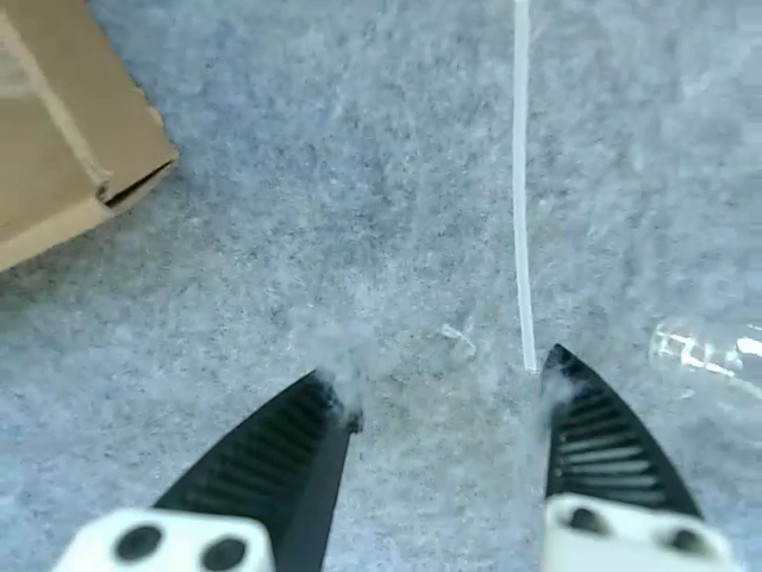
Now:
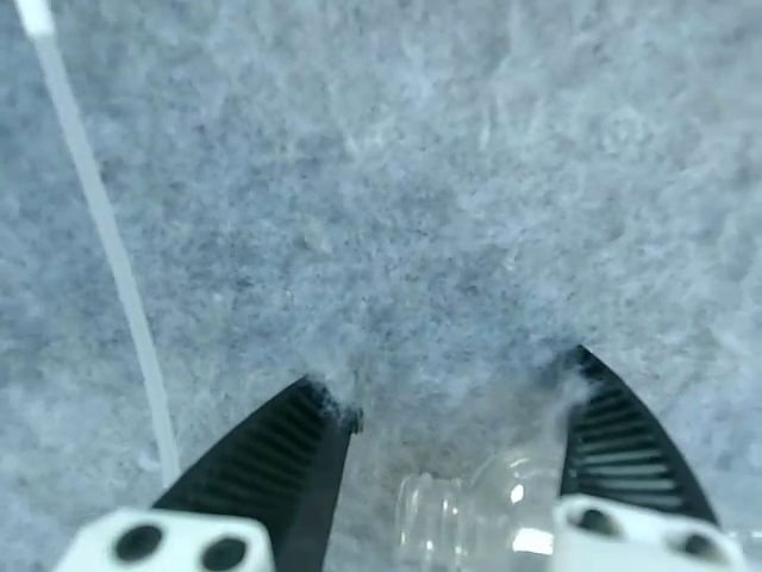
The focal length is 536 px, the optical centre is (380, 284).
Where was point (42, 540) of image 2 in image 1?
hidden
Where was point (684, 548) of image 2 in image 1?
on the gripper
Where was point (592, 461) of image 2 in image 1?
on the gripper
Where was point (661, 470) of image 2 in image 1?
on the gripper
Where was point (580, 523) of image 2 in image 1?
on the gripper
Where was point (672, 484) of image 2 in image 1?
on the gripper
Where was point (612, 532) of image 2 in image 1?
on the gripper
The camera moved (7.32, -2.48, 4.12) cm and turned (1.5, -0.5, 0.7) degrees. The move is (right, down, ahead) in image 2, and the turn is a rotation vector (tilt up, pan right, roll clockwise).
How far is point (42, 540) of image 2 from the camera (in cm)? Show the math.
Same point in image 1: hidden, so can't triangulate
Depth: about 18.8 cm
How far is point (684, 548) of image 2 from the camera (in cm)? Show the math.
Same point in image 1: it moves with the camera, so can't triangulate
Depth: about 7.4 cm
